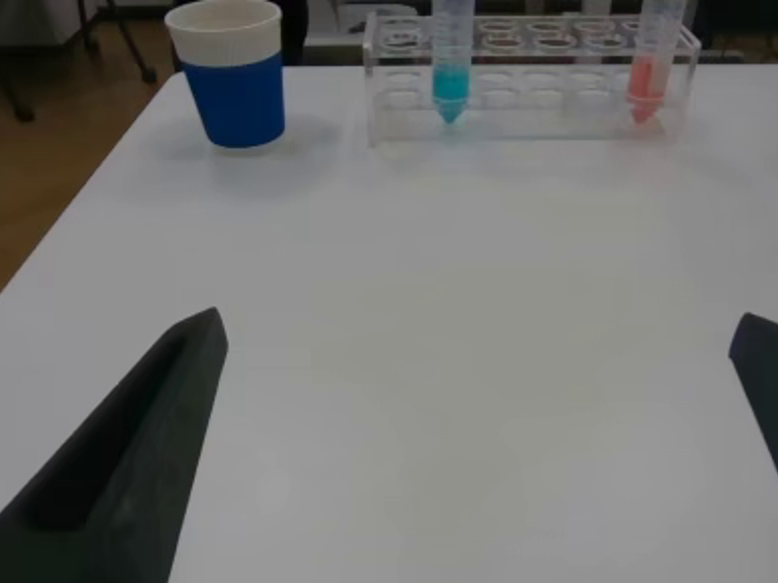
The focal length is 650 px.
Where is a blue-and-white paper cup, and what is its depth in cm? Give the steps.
Position in the image: (227, 39)
Opposite edges: (185, 75), (281, 71)
Size in the image = √((281 − 185)² + (75 − 71)²) = 96 px
Physical size ≈ 6.5 cm
Distance from the camera = focal length × physical size / size in the image = 650 × 6.5 / 96 = 44.0 cm
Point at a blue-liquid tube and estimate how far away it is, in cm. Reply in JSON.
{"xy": [450, 107], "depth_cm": 47.8}
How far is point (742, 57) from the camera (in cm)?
268.3
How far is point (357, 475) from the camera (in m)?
0.275
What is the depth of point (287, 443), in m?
0.287
